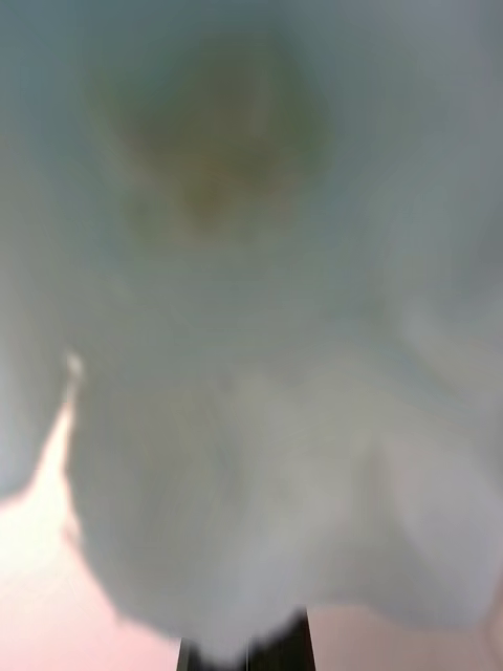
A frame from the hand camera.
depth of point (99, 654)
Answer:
0.192 metres
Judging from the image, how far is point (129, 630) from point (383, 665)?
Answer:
0.119 metres
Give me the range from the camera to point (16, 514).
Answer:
0.196 metres
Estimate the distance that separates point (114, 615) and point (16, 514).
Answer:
0.067 metres
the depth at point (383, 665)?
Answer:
0.186 metres
